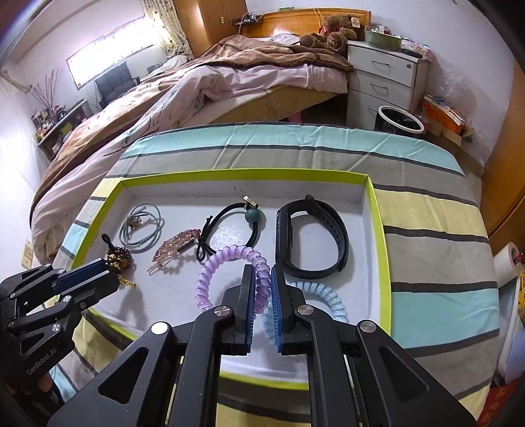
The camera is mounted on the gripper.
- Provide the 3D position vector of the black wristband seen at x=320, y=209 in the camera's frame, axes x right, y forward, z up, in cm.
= (4.6, 15.3, 0.8)
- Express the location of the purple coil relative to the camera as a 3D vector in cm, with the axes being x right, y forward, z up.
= (-2.1, 13.5, -2.2)
